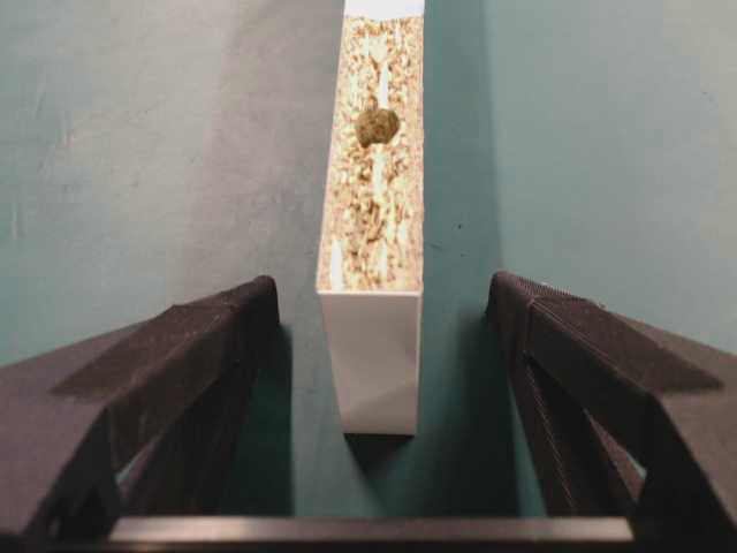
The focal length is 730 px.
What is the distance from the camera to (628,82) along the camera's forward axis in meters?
0.216

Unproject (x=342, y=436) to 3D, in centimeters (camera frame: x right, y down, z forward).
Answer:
(-0.3, 3.5, 15.7)

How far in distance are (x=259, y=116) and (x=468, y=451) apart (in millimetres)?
114

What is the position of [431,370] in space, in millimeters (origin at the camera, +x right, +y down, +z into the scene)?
(17, 22, 165)

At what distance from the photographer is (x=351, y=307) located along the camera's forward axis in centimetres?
10.9

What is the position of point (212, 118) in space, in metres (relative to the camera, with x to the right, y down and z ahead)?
(-0.042, -0.045, 0.214)

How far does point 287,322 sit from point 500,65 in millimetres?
107

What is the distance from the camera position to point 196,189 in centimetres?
19.9

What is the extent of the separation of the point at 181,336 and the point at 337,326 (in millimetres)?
24

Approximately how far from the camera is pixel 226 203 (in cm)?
19.6

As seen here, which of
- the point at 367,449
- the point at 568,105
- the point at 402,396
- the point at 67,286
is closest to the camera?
the point at 402,396

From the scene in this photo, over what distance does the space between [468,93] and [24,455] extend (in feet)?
0.563

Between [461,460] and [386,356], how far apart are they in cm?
4.4

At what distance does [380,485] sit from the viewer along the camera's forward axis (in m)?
0.151

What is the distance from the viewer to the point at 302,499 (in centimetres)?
15.0

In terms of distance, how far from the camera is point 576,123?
0.680 ft

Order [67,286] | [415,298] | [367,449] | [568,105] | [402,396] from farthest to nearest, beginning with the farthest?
[568,105] > [67,286] > [367,449] > [402,396] > [415,298]

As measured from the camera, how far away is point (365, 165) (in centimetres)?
12.1

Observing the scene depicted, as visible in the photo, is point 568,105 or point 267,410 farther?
point 568,105

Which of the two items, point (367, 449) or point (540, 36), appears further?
point (540, 36)

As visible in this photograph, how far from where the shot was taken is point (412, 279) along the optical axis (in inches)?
4.22

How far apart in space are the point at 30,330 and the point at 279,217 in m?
0.067
